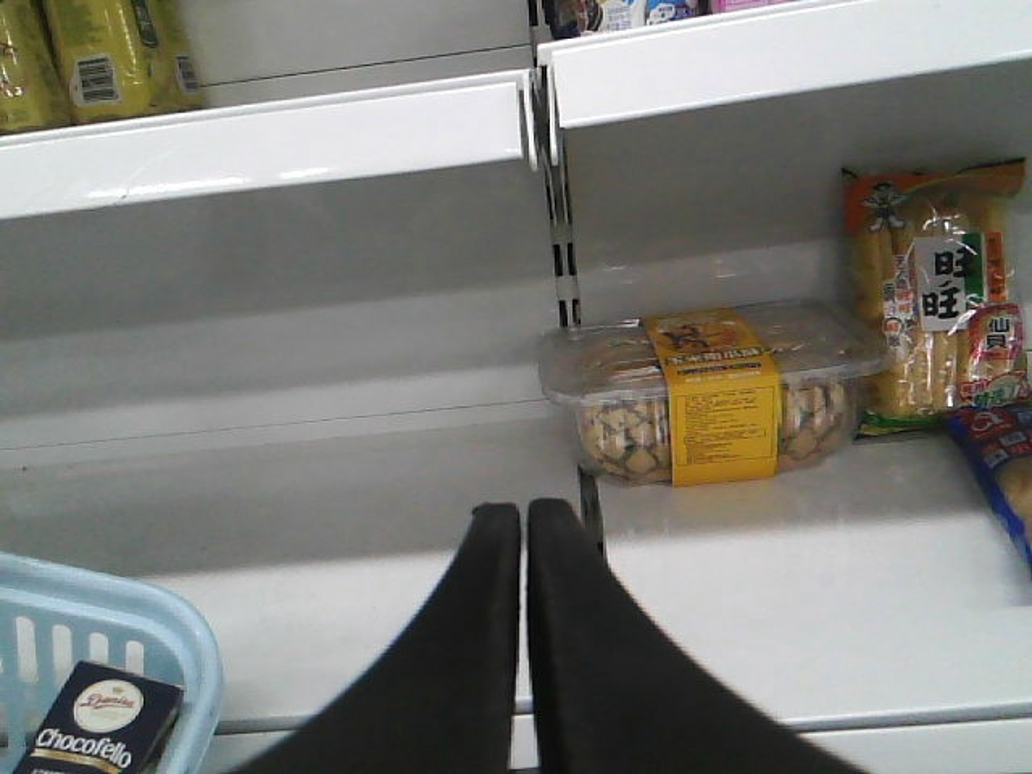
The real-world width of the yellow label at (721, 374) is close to 7cm.
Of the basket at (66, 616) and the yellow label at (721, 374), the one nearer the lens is the basket.
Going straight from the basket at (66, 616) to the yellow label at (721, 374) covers 39cm.
